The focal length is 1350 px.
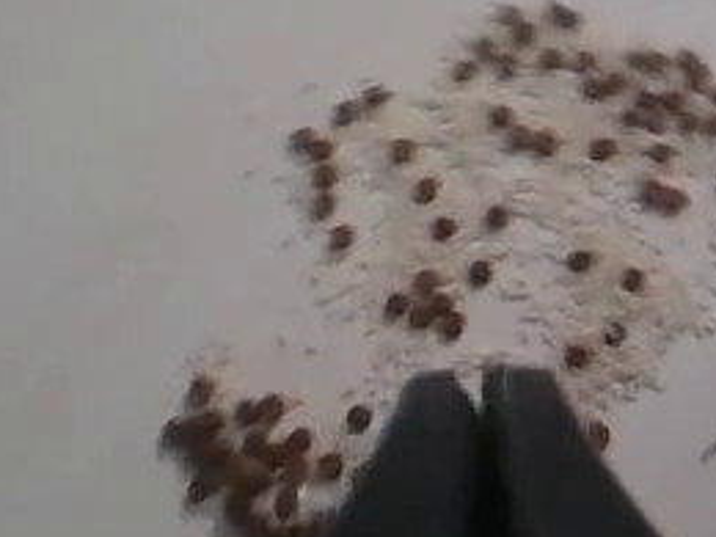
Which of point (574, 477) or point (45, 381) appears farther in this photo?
point (45, 381)

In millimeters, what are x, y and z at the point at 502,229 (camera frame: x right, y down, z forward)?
(48, -13, 452)

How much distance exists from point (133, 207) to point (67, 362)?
56 millimetres

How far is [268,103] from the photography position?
1.570ft

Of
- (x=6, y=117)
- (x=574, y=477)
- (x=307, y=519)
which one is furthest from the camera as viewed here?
(x=6, y=117)

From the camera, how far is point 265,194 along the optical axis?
466 millimetres

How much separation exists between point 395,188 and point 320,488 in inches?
4.00

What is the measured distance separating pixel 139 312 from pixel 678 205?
182mm

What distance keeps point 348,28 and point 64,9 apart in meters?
0.10

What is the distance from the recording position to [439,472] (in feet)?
0.32

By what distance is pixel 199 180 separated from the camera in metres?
0.47

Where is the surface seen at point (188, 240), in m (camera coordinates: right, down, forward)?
(-0.057, -0.010, 0.464)

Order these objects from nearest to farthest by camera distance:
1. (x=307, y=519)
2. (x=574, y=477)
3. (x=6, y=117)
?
(x=574, y=477) → (x=307, y=519) → (x=6, y=117)

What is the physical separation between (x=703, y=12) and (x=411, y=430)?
15.80 inches

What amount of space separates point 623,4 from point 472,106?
6.9 centimetres

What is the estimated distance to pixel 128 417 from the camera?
0.45m

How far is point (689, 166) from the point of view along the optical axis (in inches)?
17.83

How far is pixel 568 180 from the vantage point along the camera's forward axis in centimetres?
45.5

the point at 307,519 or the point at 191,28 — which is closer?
the point at 307,519

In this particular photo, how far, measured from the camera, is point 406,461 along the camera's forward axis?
0.10 m

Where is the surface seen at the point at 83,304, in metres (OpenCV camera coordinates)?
(-0.090, 0.011, 0.459)

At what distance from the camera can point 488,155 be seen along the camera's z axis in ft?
1.51

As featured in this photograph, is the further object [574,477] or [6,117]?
[6,117]
